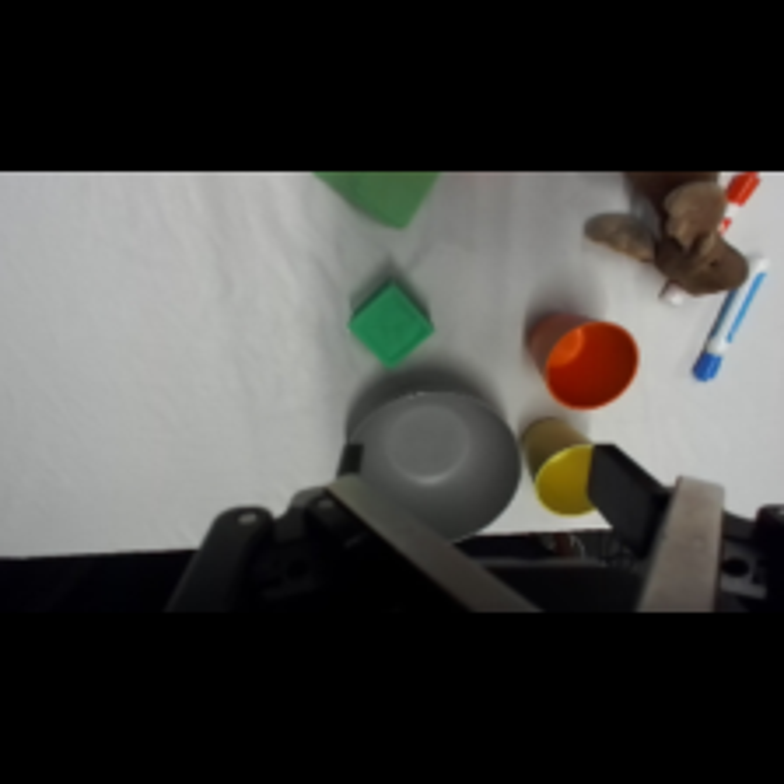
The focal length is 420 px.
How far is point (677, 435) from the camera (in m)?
0.481
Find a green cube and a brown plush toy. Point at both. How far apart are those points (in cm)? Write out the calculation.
Green cube: at (390, 323), depth ≈ 37.7 cm
Brown plush toy: at (691, 250), depth ≈ 34.3 cm
Offset in the image plane ≈ 25.0 cm
Depth offset = 37.7 - 34.3 = 3.4 cm
Total distance = √(offset in the image plane² + depth offset²) = √(25.0² + 3.4²) = 25.2 cm
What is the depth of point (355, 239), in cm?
39.7
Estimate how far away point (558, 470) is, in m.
0.470
